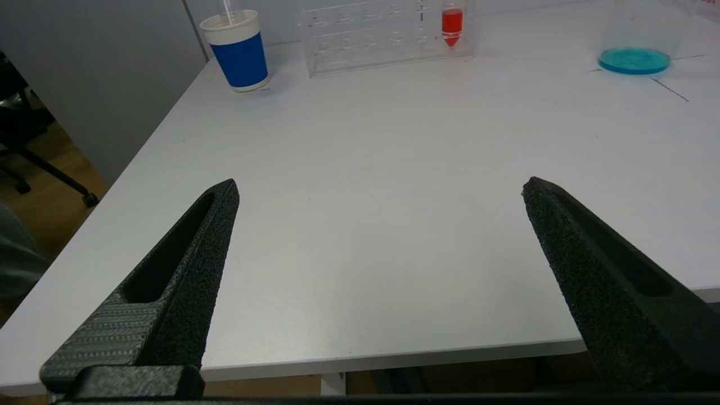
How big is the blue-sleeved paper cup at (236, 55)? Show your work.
Real size ≈ 9.0 cm
Opposite edges: (230, 25), (243, 91)
Size in pixels = √((243 - 230)² + (91 - 25)²) = 67 px
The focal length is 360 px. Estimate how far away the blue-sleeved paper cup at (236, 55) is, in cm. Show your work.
Distance from the camera = focal length · real size / size in pixels = 360 · 9.0 / 67 = 48.4 cm
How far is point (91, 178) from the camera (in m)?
2.02
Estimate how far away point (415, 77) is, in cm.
48.8
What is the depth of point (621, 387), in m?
0.07
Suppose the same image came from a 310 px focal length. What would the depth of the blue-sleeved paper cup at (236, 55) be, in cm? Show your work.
Distance from the camera = focal length · real size / size in pixels = 310 · 9.0 / 67 = 41.6 cm
